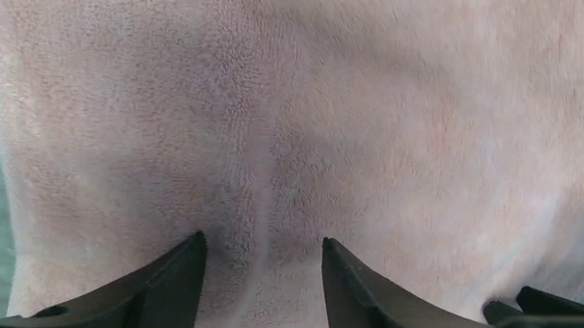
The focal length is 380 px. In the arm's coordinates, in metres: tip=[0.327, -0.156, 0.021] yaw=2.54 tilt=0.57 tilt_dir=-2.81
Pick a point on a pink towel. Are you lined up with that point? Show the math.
Pink towel: at (355, 111)
Going straight down, the gripper lands at: (256, 237)
Error right in the picture ≈ 0.039 m
Error up in the picture ≈ 0.049 m
Picture right, in the arm's axes = (cos(yaw), sin(yaw)) = (cos(2.54), sin(2.54)) = (-0.824, 0.566)
Picture up, in the arm's axes = (-sin(yaw), cos(yaw)) = (-0.566, -0.824)
Move = error right × picture right + error up × picture up = 0.039 × (-0.824, 0.566) + 0.049 × (-0.566, -0.824) = (-0.060, -0.018) m
New position = tip + move = (0.327, -0.156) + (-0.060, -0.018) = (0.267, -0.174) m
Length of the move = √((-0.060)² + (-0.018)²) = 0.063 m
Lined up (within 0.02 m)? 0.063 ≥ 0.02, so no
